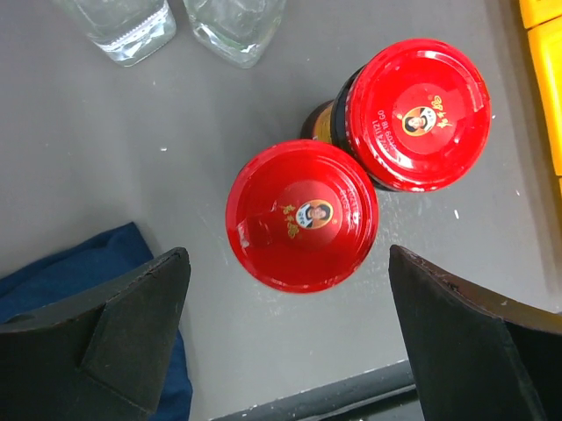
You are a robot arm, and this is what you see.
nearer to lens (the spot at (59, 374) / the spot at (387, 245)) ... The spot at (59, 374)
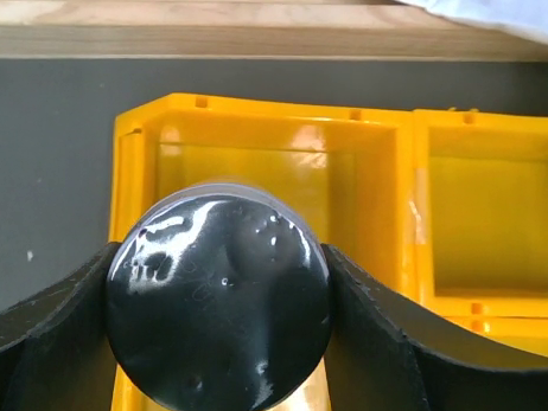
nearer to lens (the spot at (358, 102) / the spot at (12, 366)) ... The spot at (12, 366)
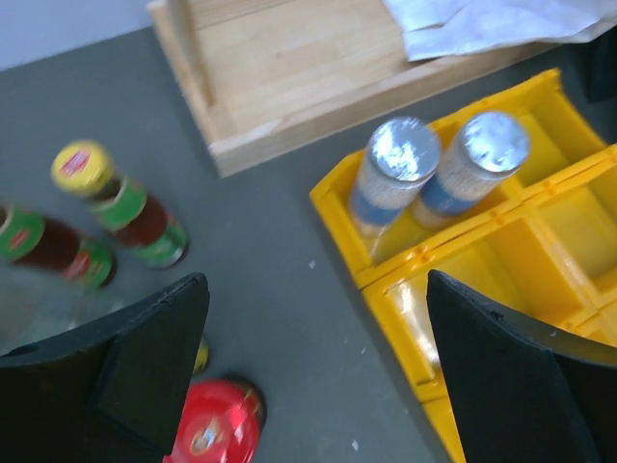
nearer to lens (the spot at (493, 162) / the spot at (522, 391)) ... The spot at (522, 391)
